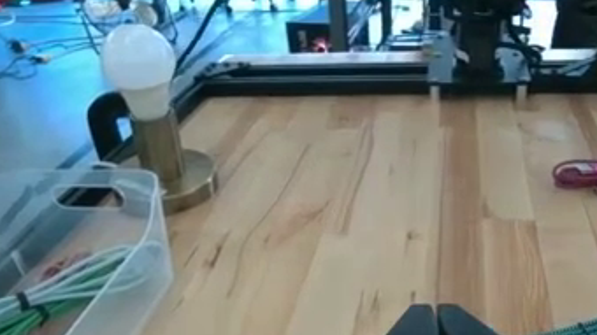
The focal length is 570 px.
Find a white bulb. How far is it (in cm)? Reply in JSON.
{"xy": [137, 53], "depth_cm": 46.2}
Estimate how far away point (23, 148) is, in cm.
281.1
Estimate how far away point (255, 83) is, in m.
0.76
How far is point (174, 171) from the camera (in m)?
0.52
